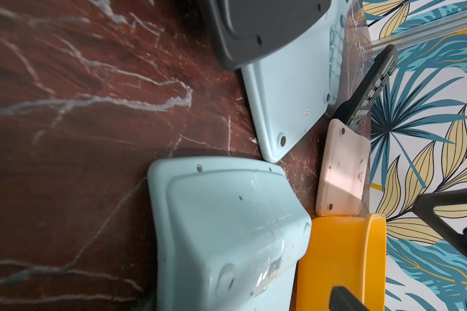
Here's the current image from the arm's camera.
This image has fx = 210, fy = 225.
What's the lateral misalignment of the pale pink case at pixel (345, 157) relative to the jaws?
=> right by 13.9 centimeters
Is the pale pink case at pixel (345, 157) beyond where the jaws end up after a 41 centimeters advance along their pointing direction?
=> no
